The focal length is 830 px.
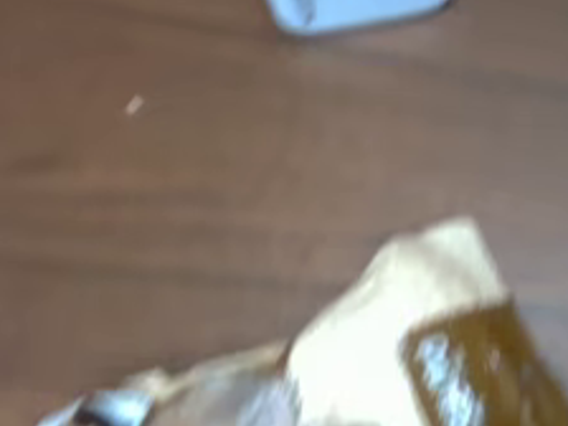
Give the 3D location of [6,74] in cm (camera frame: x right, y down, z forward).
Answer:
(-14.6, -7.3, 46.9)

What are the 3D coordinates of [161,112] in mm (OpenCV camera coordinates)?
(-61, -51, 441)

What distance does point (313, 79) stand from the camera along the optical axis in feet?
1.400

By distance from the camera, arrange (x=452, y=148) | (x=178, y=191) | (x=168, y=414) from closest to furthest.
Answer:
(x=168, y=414) → (x=452, y=148) → (x=178, y=191)

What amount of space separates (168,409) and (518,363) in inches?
6.13

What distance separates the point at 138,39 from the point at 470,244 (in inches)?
8.25

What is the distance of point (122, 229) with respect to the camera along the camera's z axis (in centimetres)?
42.7

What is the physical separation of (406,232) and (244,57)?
0.128 meters

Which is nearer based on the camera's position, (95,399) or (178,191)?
(95,399)

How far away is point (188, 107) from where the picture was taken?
1.437 feet

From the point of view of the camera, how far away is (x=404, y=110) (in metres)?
0.411

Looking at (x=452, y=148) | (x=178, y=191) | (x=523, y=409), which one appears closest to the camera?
(x=523, y=409)

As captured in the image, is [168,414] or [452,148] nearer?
[168,414]

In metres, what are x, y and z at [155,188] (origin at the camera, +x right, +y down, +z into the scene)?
(-0.063, -0.011, 0.429)

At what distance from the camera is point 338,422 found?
34.3 centimetres

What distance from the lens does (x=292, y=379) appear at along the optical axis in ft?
1.138

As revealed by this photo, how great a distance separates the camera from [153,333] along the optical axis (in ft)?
1.337

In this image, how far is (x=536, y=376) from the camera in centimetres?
34.4

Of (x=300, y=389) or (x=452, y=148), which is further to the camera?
(x=452, y=148)

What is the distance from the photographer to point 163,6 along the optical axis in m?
0.459

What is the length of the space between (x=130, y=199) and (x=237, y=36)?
0.101 meters

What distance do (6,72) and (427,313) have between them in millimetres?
267

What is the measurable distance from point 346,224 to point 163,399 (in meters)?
0.118
